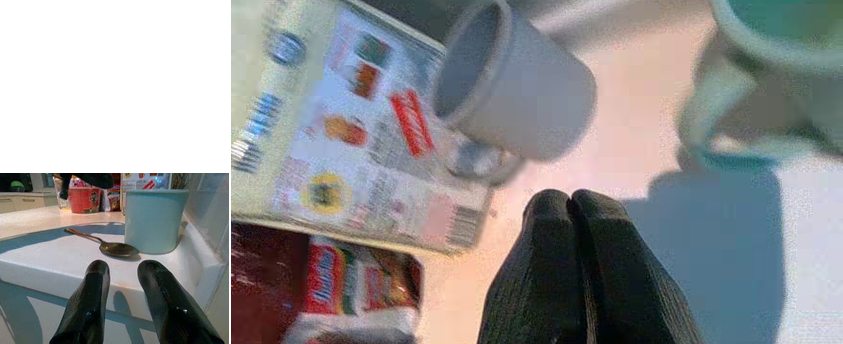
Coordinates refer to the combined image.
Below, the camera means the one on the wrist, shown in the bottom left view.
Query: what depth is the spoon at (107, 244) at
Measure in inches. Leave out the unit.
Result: 8.3
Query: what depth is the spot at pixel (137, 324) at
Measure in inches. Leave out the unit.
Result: 5.9
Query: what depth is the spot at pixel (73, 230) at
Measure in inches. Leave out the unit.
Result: 11.7
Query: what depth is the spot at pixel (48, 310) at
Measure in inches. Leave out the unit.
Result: 7.9
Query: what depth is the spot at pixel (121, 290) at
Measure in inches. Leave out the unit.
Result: 5.3
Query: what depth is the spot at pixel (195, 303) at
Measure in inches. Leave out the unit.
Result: 2.5
